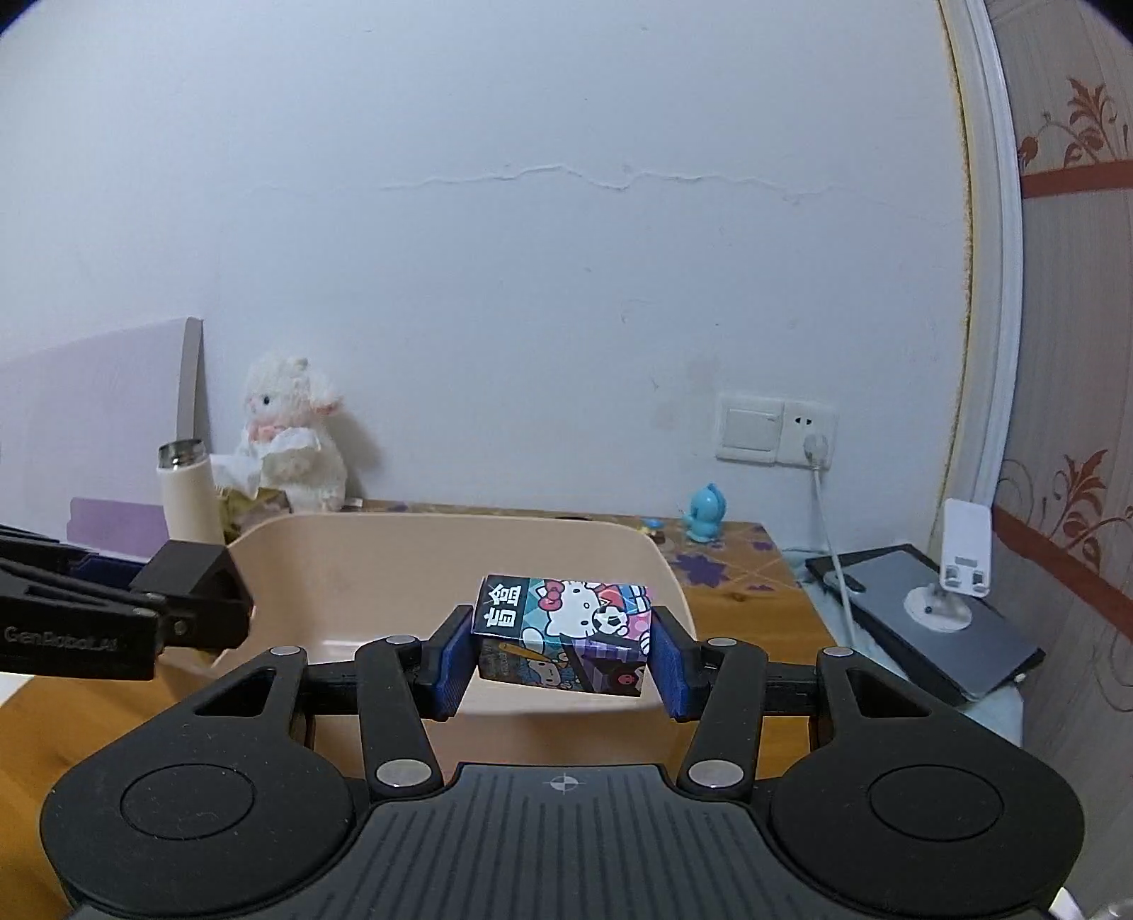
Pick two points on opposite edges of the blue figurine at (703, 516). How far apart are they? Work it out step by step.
Physical span ≈ 7.5 cm
Edge pixels: (696, 542), (712, 483)
Apparent span = sqrt((712 - 696)^2 + (542 - 483)^2) = 61 px
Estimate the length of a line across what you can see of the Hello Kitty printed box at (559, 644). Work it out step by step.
Physical span ≈ 2.8 cm
Edge pixels: (556, 688), (565, 581)
Apparent span = sqrt((565 - 556)^2 + (688 - 581)^2) = 107 px
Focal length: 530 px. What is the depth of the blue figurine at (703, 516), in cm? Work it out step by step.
Distance from the camera = focal length * physical span / apparent span = 530 * 7.5 / 61 = 65.2 cm
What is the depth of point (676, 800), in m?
0.053
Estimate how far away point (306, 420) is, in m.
0.606
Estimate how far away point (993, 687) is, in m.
0.405
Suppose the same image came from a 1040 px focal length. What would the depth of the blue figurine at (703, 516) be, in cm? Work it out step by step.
Distance from the camera = focal length * physical span / apparent span = 1040 * 7.5 / 61 = 127.9 cm
